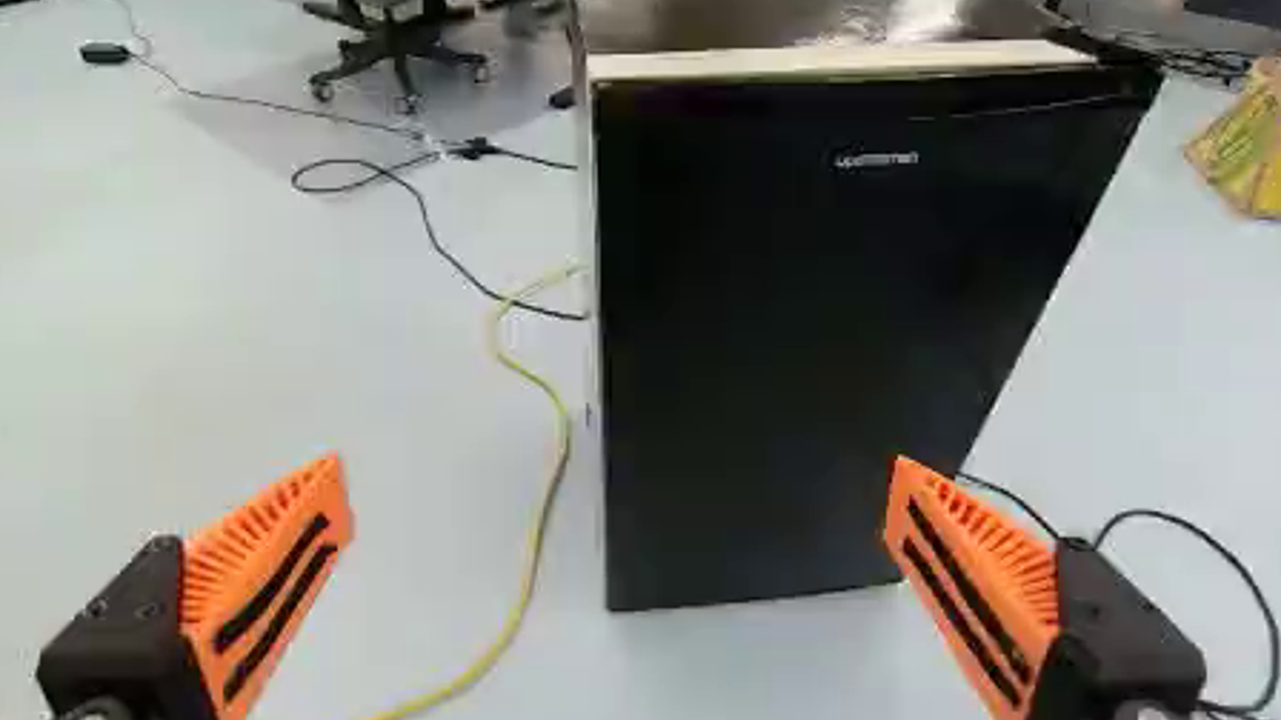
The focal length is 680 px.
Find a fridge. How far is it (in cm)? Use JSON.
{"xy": [819, 327], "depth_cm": 68.7}
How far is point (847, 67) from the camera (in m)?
0.558
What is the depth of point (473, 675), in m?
0.939
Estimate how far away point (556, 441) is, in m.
1.256
